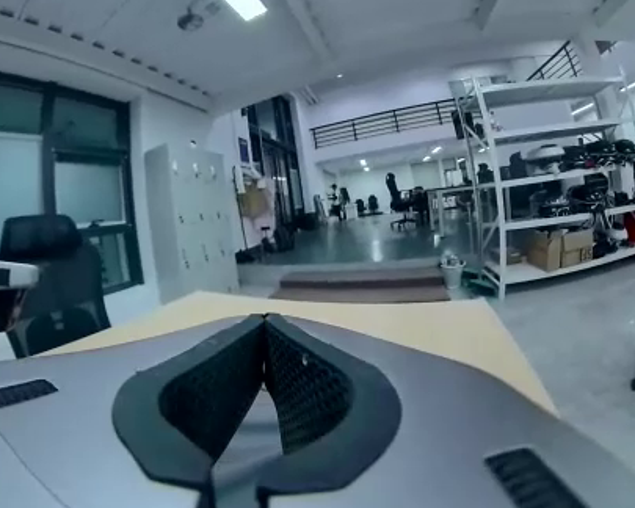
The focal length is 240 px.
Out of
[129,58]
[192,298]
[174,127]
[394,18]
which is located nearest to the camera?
[192,298]

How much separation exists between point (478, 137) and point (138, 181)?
3.624 m

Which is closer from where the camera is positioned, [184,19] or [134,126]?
[184,19]

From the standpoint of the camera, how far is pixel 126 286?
2153 millimetres

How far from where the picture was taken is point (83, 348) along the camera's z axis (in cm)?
44.1

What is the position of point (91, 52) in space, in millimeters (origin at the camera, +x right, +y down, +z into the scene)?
(-2047, -1812, 1045)

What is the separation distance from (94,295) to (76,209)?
65.75 inches

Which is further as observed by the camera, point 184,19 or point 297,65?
point 297,65

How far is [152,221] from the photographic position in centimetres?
203.1

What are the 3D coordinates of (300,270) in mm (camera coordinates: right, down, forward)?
(-214, 213, 3066)

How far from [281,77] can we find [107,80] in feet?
6.903

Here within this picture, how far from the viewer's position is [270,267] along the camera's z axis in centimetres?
314.4

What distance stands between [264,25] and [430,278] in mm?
3024

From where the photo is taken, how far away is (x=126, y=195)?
202.1 centimetres

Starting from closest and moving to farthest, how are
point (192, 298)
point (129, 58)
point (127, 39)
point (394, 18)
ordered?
point (192, 298) < point (127, 39) < point (129, 58) < point (394, 18)

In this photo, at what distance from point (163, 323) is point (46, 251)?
63.0 cm

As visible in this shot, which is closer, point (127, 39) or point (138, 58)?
point (127, 39)

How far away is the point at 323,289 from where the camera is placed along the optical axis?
8.762 feet

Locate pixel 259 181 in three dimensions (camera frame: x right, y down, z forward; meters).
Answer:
(-0.947, -1.206, 3.727)

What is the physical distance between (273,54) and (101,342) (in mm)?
3043

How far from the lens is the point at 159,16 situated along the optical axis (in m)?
1.068

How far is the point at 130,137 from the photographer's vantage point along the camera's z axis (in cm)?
190.9

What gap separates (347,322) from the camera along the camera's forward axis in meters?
0.635
